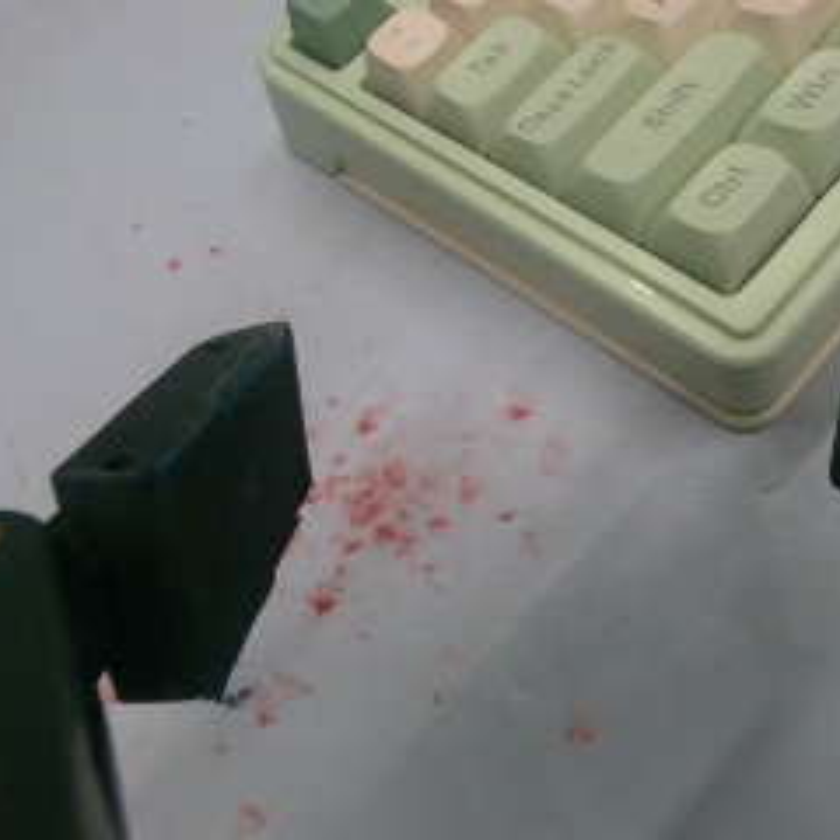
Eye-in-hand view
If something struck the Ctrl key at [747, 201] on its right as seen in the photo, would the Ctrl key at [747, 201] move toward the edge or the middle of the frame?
The middle.
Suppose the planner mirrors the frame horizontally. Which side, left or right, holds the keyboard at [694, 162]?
Left.
